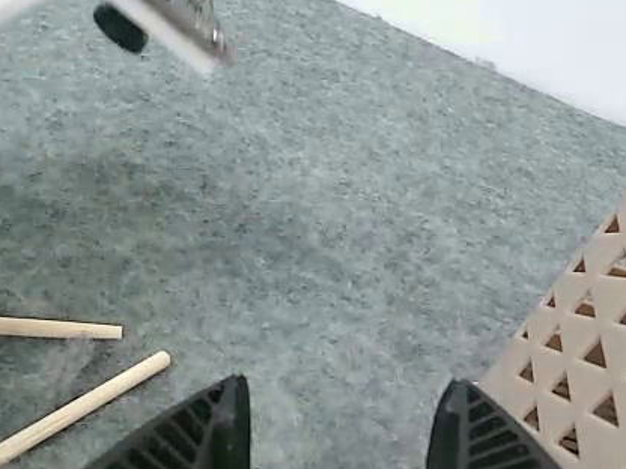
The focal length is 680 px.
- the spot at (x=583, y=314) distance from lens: 169mm
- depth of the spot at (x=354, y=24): 338mm
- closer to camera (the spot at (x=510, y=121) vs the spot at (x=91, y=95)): the spot at (x=91, y=95)
